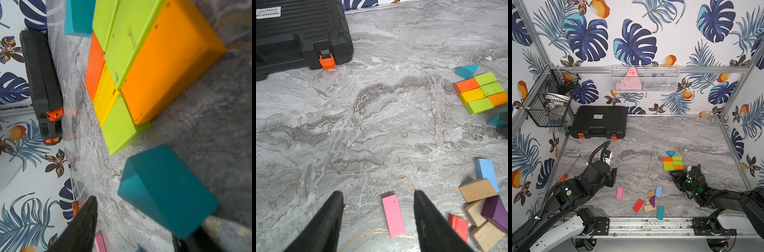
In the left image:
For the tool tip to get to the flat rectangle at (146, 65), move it 0.5 centimeters to the right, 8.0 centimeters up and 1.3 centimeters forward.
